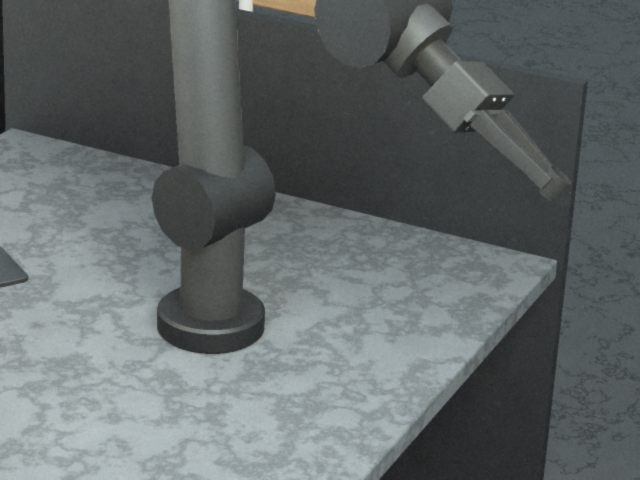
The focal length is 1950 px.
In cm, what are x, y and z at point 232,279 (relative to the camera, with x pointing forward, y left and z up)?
(251.7, 11.3, -5.1)

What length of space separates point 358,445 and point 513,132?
430mm

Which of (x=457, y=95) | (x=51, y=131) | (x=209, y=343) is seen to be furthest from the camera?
(x=51, y=131)

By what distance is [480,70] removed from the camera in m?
2.175

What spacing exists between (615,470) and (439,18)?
5.229 ft

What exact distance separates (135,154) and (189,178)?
668 mm

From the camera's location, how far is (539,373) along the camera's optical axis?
2905 mm

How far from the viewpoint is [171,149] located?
3.049m

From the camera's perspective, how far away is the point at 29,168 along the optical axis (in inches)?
119.32

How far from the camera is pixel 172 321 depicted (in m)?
2.524

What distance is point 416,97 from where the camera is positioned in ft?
9.258

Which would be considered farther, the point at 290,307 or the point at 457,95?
the point at 290,307

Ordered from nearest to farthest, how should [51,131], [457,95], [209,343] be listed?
1. [457,95]
2. [209,343]
3. [51,131]

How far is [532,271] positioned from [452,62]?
26.74 inches

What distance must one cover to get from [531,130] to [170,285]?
55.5cm

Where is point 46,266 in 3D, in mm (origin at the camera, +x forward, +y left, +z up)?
(2728, 383, -37)

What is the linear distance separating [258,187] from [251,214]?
1.41 inches

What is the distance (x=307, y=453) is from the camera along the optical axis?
7.590 ft

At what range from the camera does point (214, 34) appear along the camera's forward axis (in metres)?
2.379

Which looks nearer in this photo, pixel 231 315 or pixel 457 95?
pixel 457 95

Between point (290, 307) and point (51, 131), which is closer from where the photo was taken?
point (290, 307)

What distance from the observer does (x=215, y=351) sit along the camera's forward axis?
2.516 metres

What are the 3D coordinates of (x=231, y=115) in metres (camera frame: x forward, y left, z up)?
(2.428, 0.110, 0.155)
